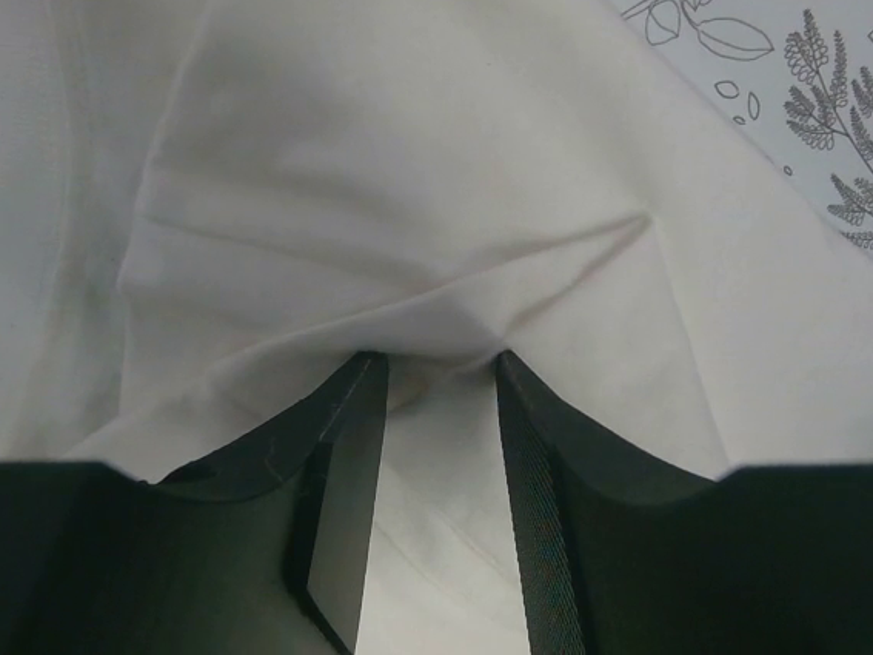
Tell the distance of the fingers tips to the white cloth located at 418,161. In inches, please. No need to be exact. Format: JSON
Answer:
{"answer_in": 2}
